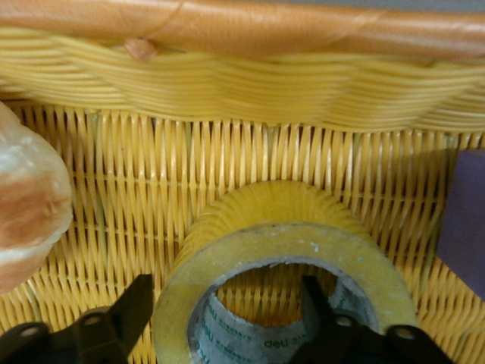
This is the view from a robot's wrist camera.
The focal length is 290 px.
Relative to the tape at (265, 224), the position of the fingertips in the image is lower.
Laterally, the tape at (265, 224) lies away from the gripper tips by 1.8 centimeters to the right.
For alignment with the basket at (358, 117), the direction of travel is right.
